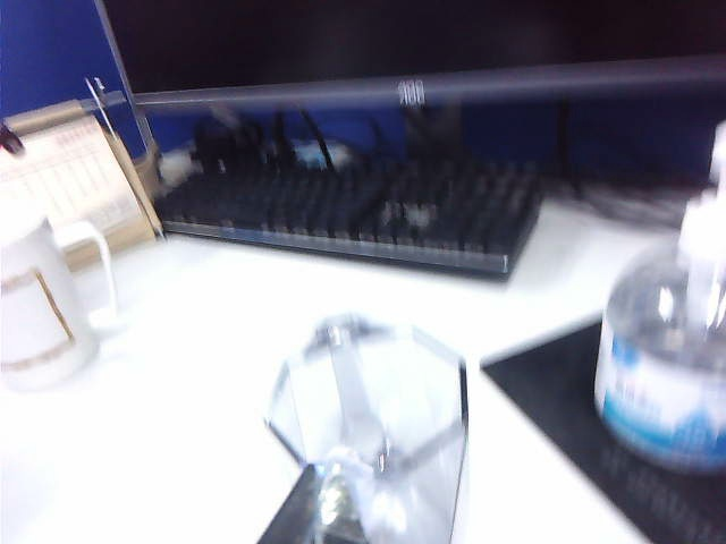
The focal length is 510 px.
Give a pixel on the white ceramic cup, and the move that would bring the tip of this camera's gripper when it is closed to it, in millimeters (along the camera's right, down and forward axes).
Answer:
[33, 312], offset (-219, -9, 256)

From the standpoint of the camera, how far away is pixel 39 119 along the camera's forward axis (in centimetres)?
50.9

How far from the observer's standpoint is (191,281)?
494 millimetres

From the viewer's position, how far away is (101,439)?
33.2 centimetres

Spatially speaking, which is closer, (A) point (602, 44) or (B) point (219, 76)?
(A) point (602, 44)

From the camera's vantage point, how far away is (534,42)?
16.68 inches

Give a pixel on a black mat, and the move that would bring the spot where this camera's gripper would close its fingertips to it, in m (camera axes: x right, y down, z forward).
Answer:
(556, 407), offset (0.119, 0.044, 0.210)

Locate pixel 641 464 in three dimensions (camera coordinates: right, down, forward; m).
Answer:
(0.140, 0.100, 0.267)

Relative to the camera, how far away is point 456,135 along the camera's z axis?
56.3 cm

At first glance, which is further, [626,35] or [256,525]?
[626,35]

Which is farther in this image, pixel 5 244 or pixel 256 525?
pixel 5 244

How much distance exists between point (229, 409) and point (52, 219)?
12.44 inches

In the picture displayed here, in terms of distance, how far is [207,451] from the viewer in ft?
1.023

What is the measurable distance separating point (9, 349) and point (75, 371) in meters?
0.049

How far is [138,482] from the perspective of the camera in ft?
0.979

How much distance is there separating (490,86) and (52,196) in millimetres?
432

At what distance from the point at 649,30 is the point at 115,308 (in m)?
0.496

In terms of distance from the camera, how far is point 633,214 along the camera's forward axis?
504 millimetres

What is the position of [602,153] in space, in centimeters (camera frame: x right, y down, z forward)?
(25.4, -12.7, 56.4)

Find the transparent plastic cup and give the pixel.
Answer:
(374, 398)
